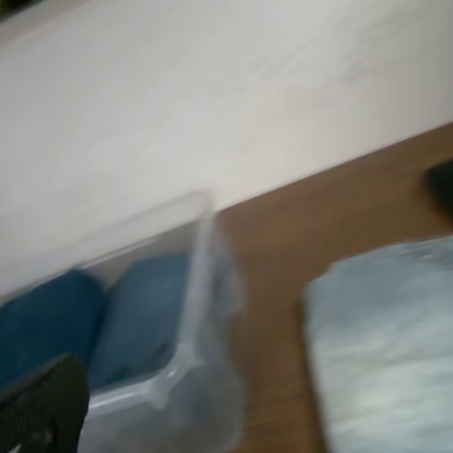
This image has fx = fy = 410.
What planar nudge makes the fingers point straight at the container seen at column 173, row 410? In centimetres, please. Use signs: + is right and up.
-8.1, -18.3
Is the grey jeans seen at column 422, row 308 leftward or rightward of the gripper?
right
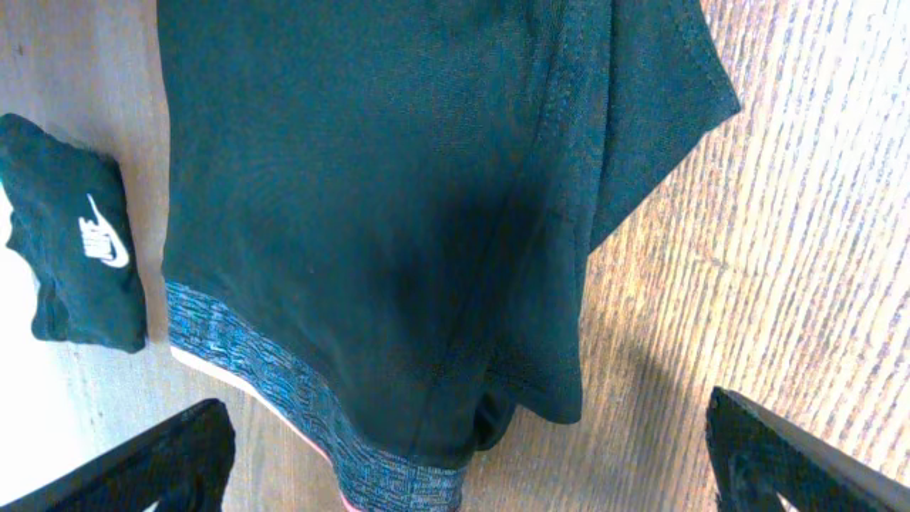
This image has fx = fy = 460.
What planar nudge makes the fingers point straight at the teal garment seen at column 424, row 142? In centimetres, please. Positive means right and up.
-0.9, 4.3
